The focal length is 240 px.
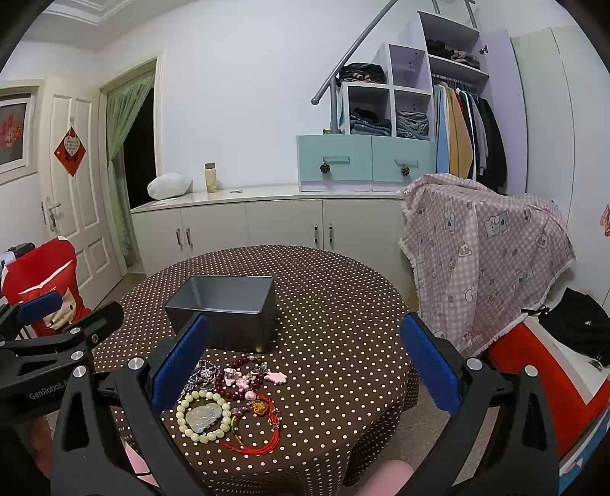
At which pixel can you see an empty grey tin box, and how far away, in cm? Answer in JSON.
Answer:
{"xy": [229, 309], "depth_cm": 27.1}

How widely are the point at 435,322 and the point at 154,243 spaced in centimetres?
149.1

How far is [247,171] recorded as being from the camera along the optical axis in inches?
58.29

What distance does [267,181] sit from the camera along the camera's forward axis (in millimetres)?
1500

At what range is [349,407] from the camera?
0.677 ft

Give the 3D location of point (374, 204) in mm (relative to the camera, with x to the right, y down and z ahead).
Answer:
(334, -213, 1079)

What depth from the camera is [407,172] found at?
1083mm

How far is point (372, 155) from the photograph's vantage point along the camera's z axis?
1088mm

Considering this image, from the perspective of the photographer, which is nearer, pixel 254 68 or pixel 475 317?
pixel 475 317

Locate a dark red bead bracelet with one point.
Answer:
(232, 381)

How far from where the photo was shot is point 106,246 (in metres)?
1.671

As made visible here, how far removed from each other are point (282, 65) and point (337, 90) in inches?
19.64

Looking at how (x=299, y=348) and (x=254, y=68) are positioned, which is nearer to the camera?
(x=299, y=348)

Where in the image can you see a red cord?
(259, 439)

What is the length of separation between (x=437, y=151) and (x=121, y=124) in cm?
256.2

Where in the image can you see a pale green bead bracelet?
[204,414]

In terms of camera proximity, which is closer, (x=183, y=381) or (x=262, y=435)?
(x=183, y=381)

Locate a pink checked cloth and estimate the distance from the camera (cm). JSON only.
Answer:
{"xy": [487, 259], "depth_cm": 64.6}

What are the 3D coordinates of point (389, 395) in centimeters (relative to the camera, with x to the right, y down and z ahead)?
(9.4, 16.4, 21.5)

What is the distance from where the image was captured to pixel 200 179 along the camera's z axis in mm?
1521

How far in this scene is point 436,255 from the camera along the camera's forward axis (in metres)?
0.890

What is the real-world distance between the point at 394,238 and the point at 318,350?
0.964 meters
